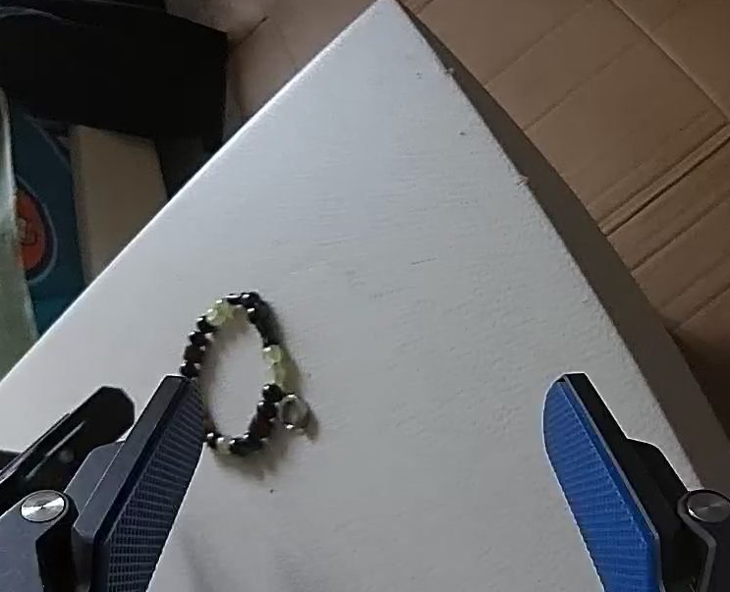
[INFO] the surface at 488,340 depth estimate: 181 mm
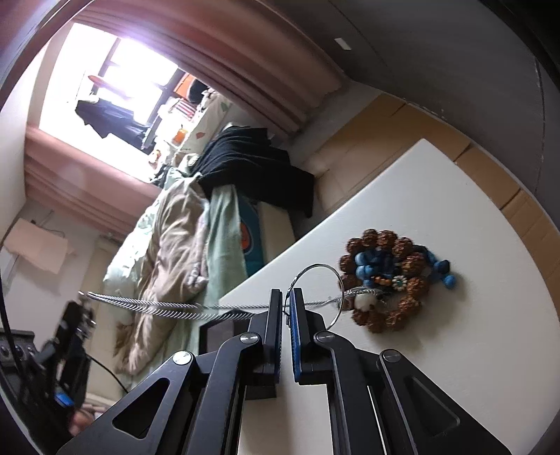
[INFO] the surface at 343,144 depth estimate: 1007 mm
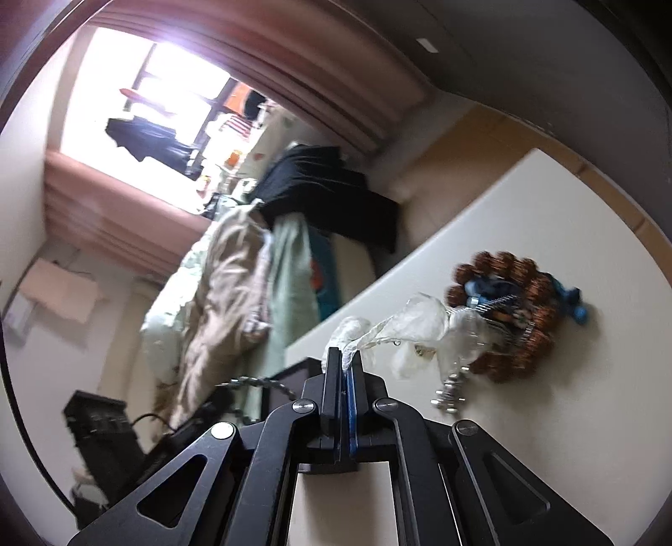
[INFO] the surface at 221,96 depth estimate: 1709 mm
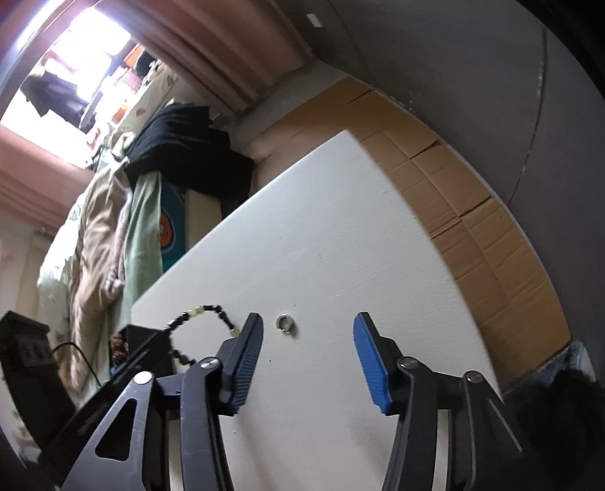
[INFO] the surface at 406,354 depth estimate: 117 mm
